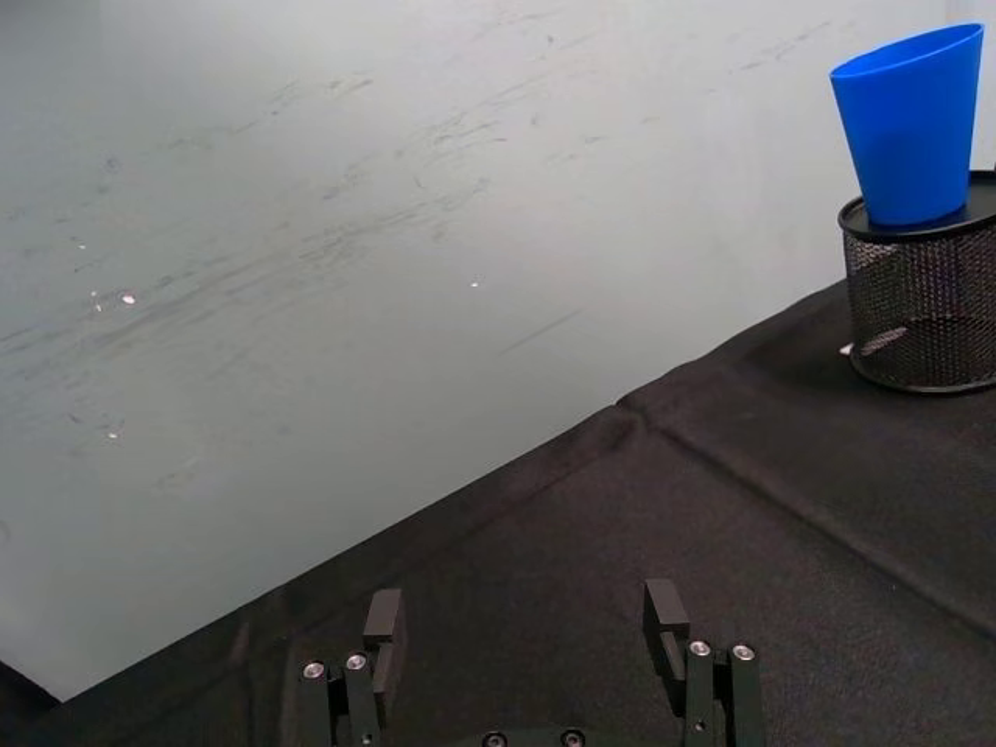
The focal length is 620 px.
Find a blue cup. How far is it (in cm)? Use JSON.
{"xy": [904, 94], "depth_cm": 28.1}
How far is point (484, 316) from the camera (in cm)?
70.1
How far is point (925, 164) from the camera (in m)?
0.297
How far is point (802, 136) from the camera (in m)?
0.782
